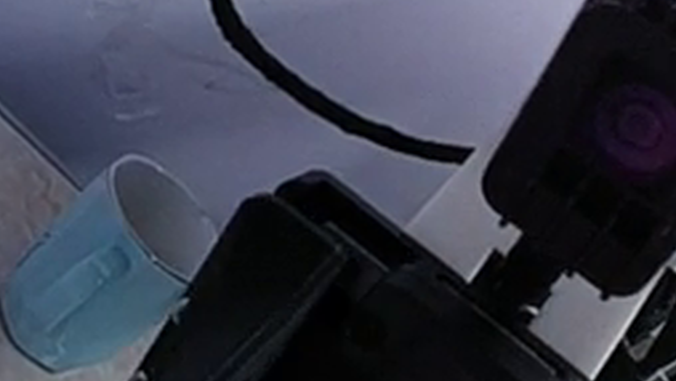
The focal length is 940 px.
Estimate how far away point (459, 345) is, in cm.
16.6
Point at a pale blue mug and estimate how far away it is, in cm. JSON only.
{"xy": [107, 273], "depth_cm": 46.1}
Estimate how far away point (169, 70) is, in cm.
71.7
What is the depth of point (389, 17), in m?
0.683
